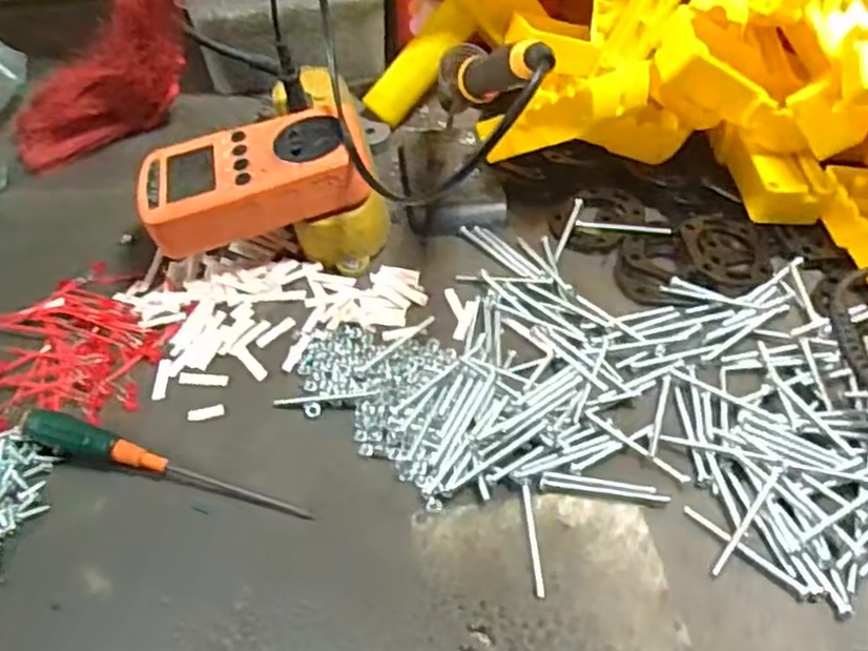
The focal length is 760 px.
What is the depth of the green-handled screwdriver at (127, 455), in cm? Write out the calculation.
Opposite edges: (27, 414), (309, 520)
Actual size across the line of sight ~ 14.1 cm
Size in the image = sqrt((309 - 27)**2 + (520 - 414)**2) = 301 px
Depth = focal length * actual size / size in the image = 760 * 14.1 / 301 = 35.6 cm
